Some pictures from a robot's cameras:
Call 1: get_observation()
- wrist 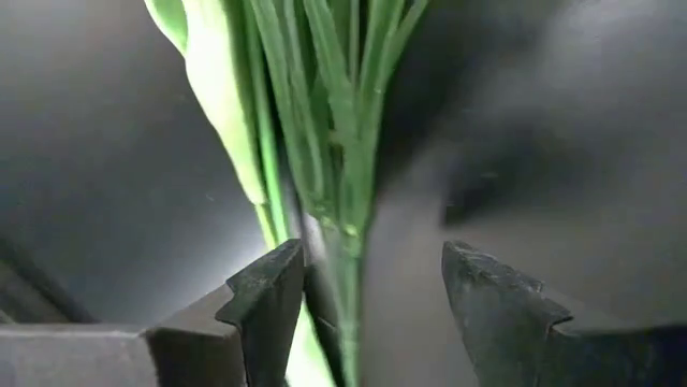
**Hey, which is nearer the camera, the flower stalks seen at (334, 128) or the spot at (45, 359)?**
The spot at (45, 359)

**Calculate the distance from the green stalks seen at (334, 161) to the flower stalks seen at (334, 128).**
Roughly 11 mm

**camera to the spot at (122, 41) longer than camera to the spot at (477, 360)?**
Yes

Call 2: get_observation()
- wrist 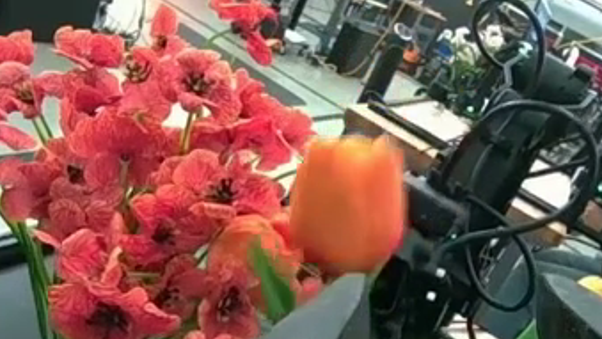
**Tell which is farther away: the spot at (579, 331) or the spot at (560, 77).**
The spot at (560, 77)

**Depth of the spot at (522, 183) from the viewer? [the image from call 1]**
Roughly 111 mm

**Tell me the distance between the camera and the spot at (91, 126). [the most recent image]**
Roughly 250 mm

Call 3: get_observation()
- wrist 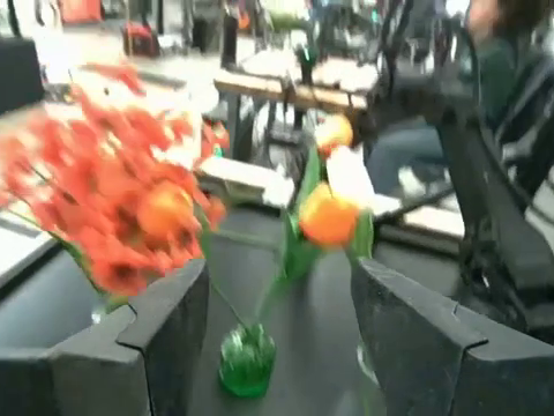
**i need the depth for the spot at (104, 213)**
Roughly 231 mm

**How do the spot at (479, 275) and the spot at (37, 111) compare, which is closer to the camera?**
The spot at (479, 275)

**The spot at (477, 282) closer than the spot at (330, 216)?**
No

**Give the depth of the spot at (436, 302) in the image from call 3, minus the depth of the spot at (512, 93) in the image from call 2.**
-384 mm

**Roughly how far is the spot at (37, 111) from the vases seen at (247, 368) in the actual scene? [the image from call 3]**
Roughly 3632 mm

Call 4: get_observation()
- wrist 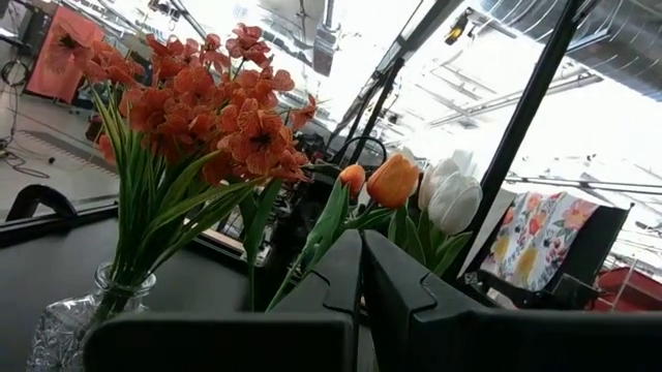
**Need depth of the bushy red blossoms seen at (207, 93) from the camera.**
Roughly 252 mm

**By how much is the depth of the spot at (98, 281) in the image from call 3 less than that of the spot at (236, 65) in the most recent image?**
48 mm

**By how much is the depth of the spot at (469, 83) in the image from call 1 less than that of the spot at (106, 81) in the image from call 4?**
131 mm

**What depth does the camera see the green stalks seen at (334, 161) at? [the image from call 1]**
Roughly 115 mm

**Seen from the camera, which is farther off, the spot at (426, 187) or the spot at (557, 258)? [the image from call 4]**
The spot at (557, 258)

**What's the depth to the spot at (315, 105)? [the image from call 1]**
Roughly 107 mm

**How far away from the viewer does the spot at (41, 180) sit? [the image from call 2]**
Roughly 248 mm

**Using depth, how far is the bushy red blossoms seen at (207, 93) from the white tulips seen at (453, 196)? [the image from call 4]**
Roughly 199 mm

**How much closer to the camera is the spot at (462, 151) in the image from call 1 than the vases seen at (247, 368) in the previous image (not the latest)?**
319 mm

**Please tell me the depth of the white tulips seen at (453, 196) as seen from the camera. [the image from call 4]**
Roughly 243 mm

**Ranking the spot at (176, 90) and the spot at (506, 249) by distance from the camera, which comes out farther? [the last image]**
The spot at (506, 249)

